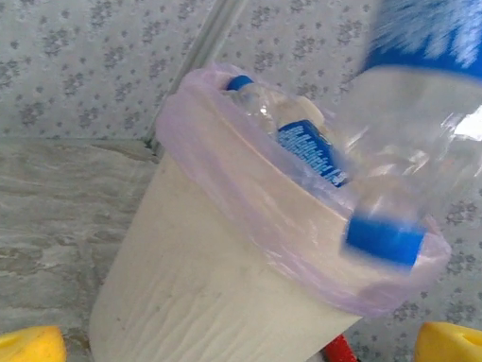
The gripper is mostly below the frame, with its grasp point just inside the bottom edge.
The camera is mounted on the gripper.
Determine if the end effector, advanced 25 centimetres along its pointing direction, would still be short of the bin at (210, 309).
Nope.
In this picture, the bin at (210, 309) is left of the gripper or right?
left
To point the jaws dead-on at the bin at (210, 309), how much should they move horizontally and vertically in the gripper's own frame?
Left 2.0 centimetres / down 12.0 centimetres.
